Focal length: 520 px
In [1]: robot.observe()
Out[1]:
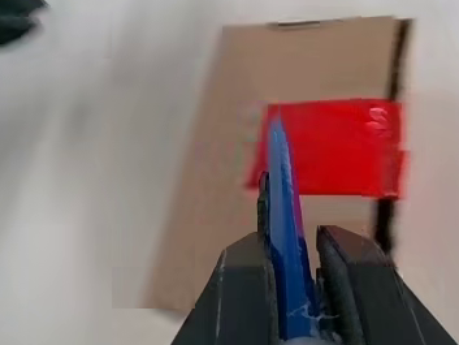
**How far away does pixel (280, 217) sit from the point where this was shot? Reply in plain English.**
Judging by eye, pixel (280, 217) is 8.2 cm from the camera.

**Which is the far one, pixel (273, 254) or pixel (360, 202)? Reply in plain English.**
From the camera's viewpoint, the farther of pixel (273, 254) and pixel (360, 202) is pixel (360, 202).

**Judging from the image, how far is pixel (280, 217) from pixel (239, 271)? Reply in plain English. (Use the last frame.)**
The distance separating pixel (280, 217) and pixel (239, 271) is roughly 1.3 cm.

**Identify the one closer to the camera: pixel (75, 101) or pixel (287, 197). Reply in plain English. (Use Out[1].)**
For pixel (75, 101) versus pixel (287, 197), closer to the camera is pixel (287, 197).

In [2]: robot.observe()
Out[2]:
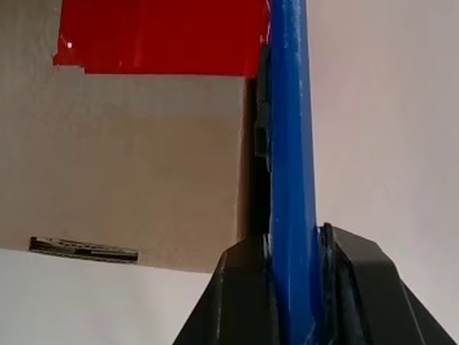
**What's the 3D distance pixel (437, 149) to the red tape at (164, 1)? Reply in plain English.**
The 3D distance between pixel (437, 149) and the red tape at (164, 1) comes to 11.0 cm.

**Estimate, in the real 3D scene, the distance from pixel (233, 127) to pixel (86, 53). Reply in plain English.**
A string stretched from pixel (233, 127) to pixel (86, 53) would measure 4.4 cm.

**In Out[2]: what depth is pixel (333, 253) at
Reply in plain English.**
The depth of pixel (333, 253) is 7.9 cm.

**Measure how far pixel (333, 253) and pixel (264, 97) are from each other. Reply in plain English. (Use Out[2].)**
Taking depth into account, pixel (333, 253) and pixel (264, 97) are 3.5 cm apart.

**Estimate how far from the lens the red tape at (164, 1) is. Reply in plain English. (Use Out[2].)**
From the lens, the red tape at (164, 1) is about 12.7 cm away.

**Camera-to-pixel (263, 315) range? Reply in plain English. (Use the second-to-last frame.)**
Pixel (263, 315) sits 6.5 cm from the camera.

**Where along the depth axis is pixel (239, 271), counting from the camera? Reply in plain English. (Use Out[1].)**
In camera coordinates, pixel (239, 271) has a depth of 7.4 cm.

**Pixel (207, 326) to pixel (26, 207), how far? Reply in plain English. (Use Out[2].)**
As the crow flies, pixel (207, 326) to pixel (26, 207) is 9.1 cm.

